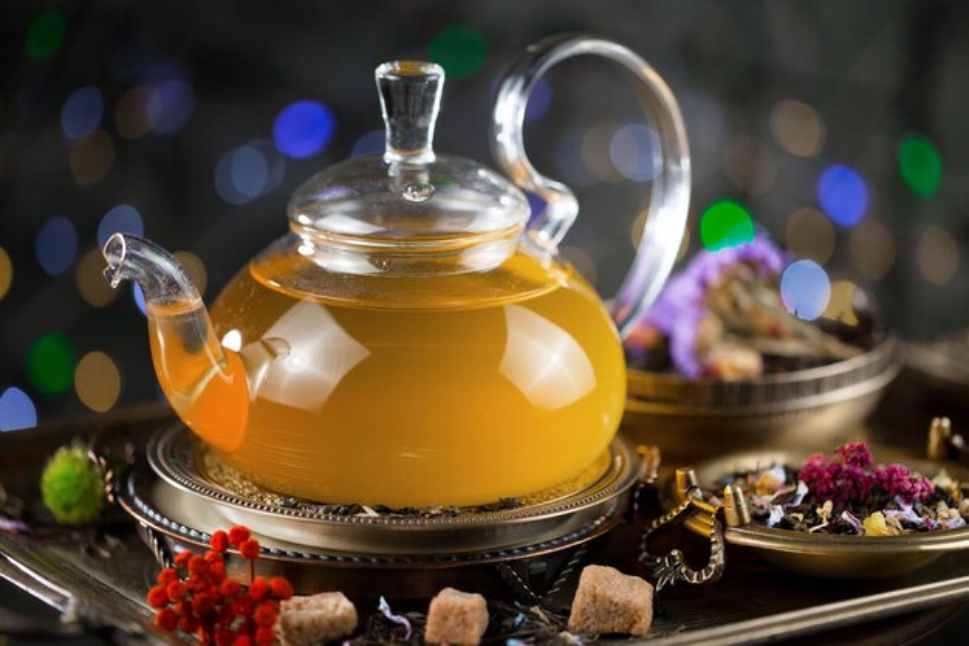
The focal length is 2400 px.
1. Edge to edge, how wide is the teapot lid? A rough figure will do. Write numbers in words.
Seventy millimetres.
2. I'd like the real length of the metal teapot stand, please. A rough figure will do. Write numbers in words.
One hundred fifty-seven millimetres.
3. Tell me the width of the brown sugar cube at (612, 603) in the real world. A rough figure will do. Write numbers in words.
Nineteen millimetres.
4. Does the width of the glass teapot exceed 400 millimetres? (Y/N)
N.
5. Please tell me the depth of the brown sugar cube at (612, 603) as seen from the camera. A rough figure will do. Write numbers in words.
Seven hundred thirteen millimetres.
